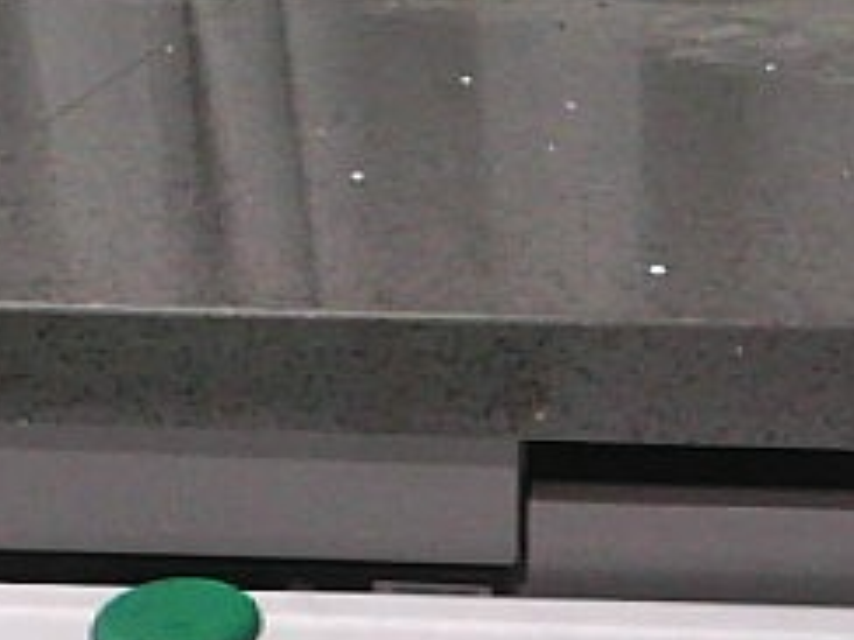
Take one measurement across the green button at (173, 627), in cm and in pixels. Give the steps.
Actual span ~ 3.7 cm
Endpoints: (96, 627), (260, 627)
Apparent span = 260 - 96 = 164 px
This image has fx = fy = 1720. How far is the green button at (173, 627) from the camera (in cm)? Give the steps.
Distance from the camera = focal length * actual span / apparent span = 1720 * 3.7 / 164 = 38.8 cm
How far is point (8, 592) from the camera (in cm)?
56.9
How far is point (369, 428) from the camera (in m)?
0.528
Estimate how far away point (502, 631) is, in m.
0.540
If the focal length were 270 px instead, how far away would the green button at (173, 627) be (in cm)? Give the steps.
Distance from the camera = focal length * actual span / apparent span = 270 * 3.7 / 164 = 6.1 cm
